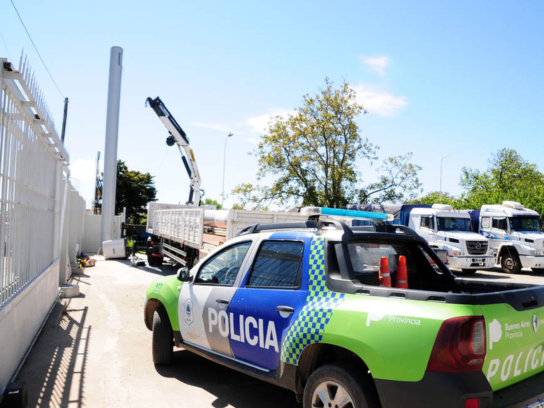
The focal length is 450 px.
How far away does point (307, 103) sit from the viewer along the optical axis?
2849 centimetres

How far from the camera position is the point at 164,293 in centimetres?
528

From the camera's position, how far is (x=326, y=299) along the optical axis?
3417 mm

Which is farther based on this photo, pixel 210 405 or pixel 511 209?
pixel 511 209

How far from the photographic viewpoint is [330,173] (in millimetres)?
28515

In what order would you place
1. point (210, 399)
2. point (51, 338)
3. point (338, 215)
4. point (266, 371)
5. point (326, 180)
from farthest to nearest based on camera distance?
point (326, 180)
point (51, 338)
point (338, 215)
point (210, 399)
point (266, 371)

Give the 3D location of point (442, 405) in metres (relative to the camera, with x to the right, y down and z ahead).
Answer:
(1.01, 1.20, 2.71)

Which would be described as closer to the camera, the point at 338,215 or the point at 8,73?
the point at 8,73

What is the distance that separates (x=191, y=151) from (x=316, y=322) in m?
18.8

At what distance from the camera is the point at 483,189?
135 feet

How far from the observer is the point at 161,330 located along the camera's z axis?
5.25 metres

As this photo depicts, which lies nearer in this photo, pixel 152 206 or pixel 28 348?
pixel 28 348

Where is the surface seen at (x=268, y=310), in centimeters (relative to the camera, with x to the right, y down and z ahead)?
(-3, 89, 378)

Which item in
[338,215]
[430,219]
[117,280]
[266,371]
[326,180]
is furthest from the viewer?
[326,180]

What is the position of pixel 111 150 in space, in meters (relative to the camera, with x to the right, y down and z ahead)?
(-8.69, -2.86, 24.22)

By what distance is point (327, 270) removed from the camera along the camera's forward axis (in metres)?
3.53

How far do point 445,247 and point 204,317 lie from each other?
14610 mm

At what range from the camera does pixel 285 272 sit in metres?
3.92

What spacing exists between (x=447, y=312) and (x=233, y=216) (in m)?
8.68

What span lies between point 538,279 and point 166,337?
16.0 m

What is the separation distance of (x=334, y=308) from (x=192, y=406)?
77.1 inches

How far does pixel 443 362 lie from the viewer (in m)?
2.71

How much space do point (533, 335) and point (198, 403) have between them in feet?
9.80
